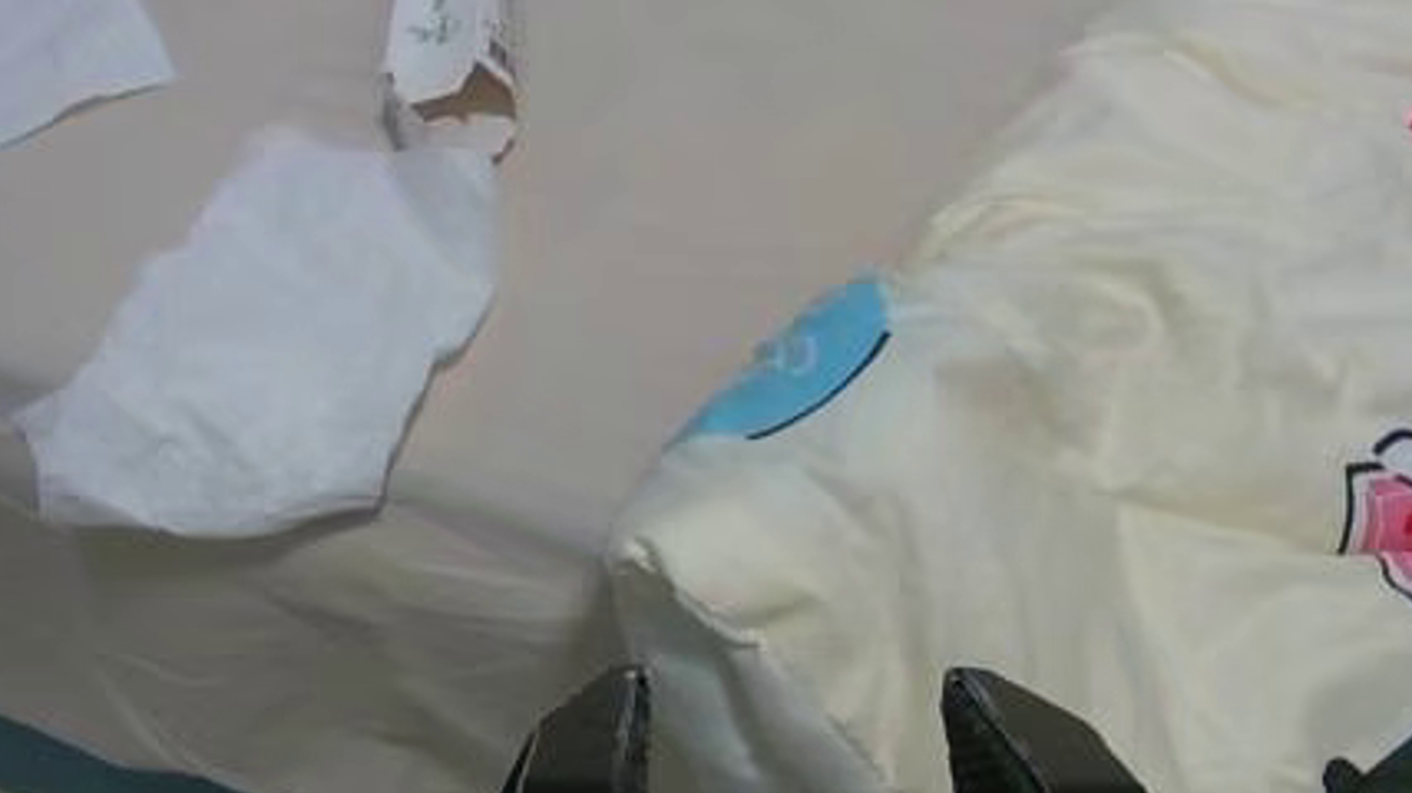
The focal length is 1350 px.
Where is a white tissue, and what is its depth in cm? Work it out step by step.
Pixel: (249, 384)
Edge pixels: (138, 525), (463, 150)
Size in pixels = sqrt((463 - 138)^2 + (525 - 150)^2) = 496 px
Real size ≈ 16.1 cm
Distance from the camera = focal length * real size / size in pixels = 1350 * 16.1 / 496 = 43.8 cm
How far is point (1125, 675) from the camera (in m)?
0.33
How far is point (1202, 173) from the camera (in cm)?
41.7
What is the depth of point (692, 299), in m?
0.44
